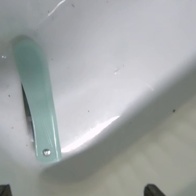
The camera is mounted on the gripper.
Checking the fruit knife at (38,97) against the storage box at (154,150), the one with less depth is the fruit knife.
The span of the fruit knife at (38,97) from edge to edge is 2 centimeters.
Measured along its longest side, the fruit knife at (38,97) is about 10 centimeters.
